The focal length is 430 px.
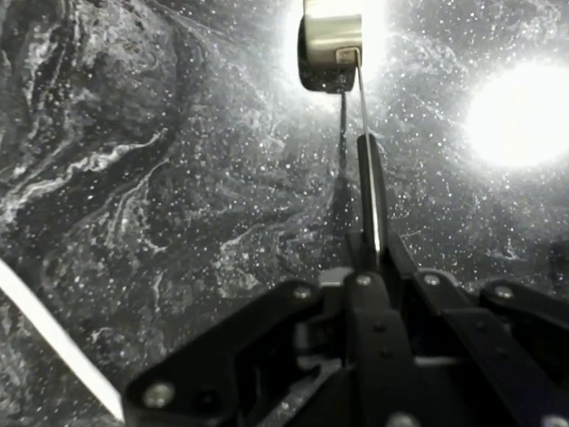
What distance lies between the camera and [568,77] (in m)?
0.220

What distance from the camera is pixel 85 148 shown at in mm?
230

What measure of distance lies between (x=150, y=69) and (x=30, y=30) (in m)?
0.064

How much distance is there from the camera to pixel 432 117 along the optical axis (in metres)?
0.224

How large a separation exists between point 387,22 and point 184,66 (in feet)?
0.348

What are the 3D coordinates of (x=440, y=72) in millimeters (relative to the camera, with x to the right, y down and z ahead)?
(80, -72, 222)

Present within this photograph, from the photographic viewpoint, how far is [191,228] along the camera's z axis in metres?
0.233

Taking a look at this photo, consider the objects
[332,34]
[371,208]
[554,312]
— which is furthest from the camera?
[332,34]

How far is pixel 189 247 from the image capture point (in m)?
0.234

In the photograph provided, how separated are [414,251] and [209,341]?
157 mm

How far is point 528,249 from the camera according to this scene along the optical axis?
0.750ft

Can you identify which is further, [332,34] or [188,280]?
[188,280]

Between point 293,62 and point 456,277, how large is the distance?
142 mm

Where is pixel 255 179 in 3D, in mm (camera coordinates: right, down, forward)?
(-15, -18, 229)

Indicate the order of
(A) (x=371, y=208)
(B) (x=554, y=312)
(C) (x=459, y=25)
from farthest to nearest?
(C) (x=459, y=25) → (A) (x=371, y=208) → (B) (x=554, y=312)

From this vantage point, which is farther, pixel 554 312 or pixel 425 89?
pixel 425 89

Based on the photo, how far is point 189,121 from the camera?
0.228 meters

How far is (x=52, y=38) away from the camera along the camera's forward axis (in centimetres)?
22.6

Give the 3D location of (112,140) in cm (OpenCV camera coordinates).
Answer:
(-9.0, -3.8, 23.0)

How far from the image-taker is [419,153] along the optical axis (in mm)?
226

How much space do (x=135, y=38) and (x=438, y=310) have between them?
200mm

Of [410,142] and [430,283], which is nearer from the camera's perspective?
[430,283]

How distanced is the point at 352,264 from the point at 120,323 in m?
0.151
